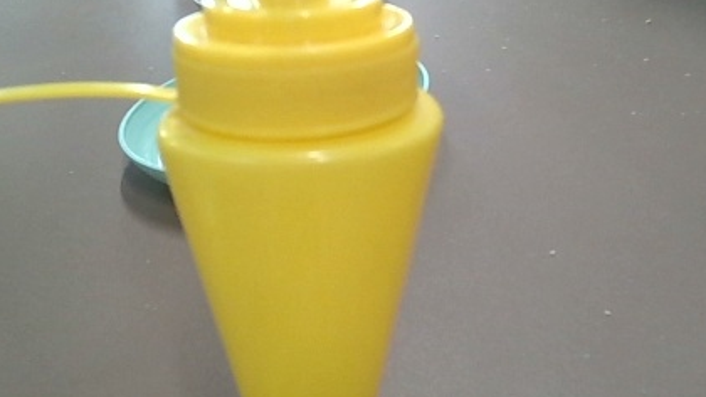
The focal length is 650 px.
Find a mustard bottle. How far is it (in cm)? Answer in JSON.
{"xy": [298, 138], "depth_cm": 7.7}
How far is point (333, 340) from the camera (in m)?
0.09
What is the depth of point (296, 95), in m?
0.08
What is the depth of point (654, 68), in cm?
45.5
